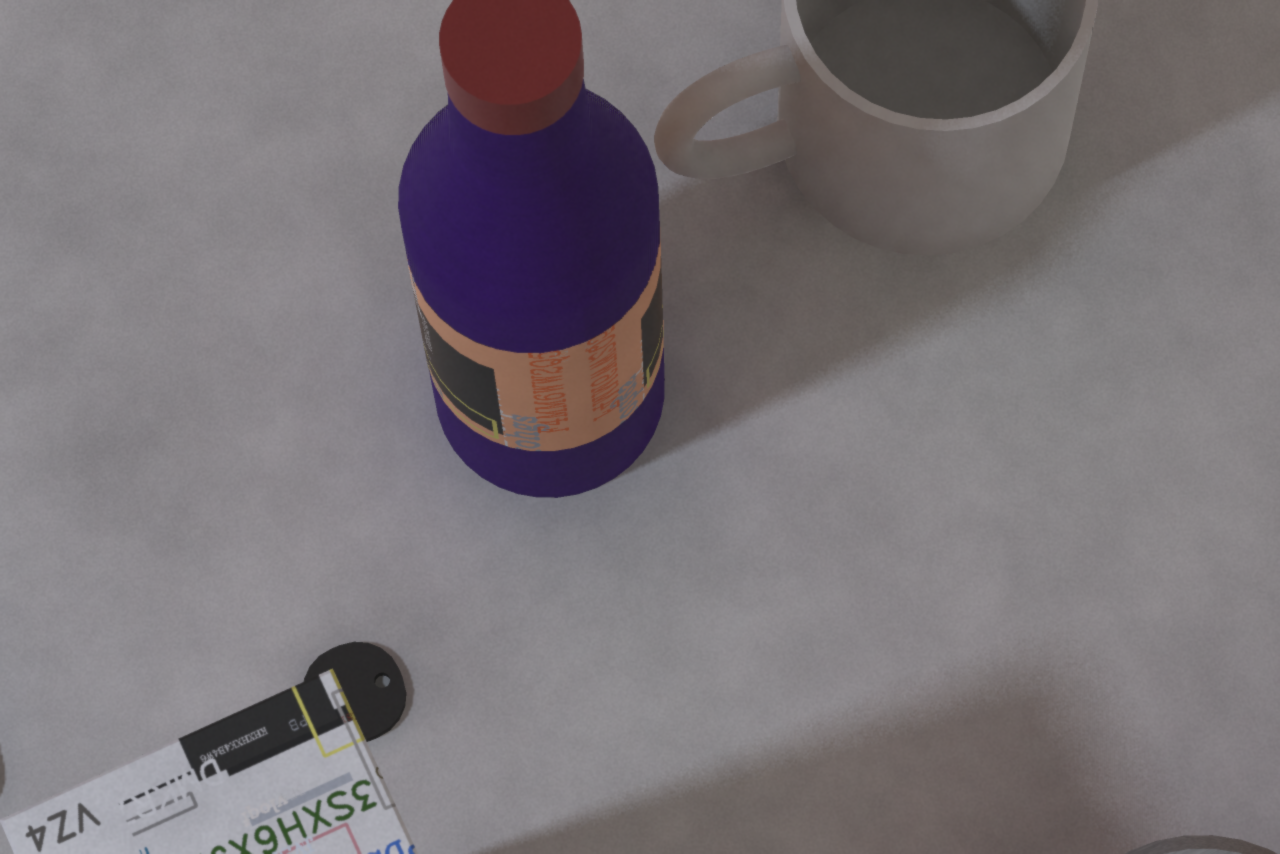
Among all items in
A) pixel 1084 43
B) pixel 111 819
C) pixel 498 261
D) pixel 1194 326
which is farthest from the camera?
pixel 1194 326

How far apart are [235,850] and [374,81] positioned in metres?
0.328

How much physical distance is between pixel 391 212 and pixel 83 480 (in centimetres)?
10.8

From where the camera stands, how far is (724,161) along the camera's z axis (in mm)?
1113

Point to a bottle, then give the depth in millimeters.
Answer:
[534,256], 967 millimeters

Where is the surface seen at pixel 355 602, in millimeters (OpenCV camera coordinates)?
(-73, 45, 1108)

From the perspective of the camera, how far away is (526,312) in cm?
98.2

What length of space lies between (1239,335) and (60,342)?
0.308 m

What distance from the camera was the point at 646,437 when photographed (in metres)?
1.113

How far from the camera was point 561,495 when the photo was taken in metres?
1.115

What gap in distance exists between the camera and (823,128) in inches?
42.64

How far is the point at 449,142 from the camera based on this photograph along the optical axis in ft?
3.137

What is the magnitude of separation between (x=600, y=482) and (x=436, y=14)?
14.0cm

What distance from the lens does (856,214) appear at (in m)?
1.120

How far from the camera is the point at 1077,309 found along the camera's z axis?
1.130 m

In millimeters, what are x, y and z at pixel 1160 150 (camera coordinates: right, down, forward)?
(137, -73, 1143)

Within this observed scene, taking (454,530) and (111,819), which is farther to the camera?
(454,530)

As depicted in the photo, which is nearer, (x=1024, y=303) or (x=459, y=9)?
(x=459, y=9)
